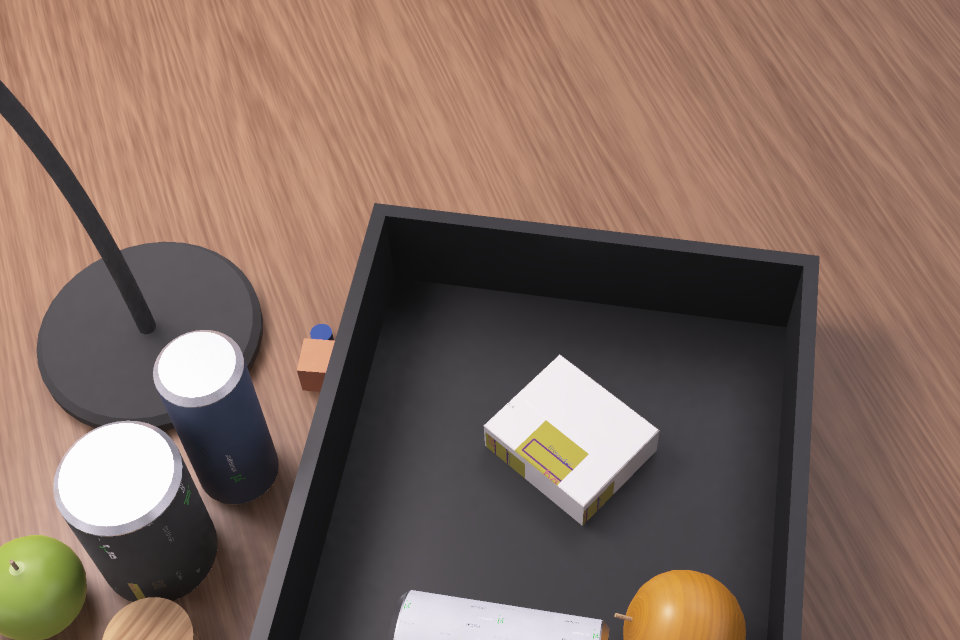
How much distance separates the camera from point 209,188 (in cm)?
102.1

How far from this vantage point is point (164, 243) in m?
0.970

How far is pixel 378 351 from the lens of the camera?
3.045 ft

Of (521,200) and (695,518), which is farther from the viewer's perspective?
(521,200)

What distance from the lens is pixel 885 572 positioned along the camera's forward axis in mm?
826

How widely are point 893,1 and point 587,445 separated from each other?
1.681ft

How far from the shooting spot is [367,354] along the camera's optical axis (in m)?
0.904

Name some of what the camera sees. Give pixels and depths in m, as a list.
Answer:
- box (571, 439): 0.851 m

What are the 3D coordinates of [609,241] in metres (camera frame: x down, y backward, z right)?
(-0.052, -0.884, 0.086)

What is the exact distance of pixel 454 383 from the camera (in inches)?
35.88

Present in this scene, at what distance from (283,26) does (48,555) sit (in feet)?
1.683

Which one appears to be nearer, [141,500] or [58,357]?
[141,500]

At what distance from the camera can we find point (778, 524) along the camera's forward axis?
82.0 centimetres

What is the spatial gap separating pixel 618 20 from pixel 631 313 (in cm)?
29.7

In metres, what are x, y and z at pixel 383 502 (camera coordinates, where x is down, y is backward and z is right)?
(0.118, -0.863, -0.063)

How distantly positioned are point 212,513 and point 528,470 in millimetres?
208

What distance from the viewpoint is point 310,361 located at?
0.898 metres

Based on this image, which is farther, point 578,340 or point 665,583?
point 578,340
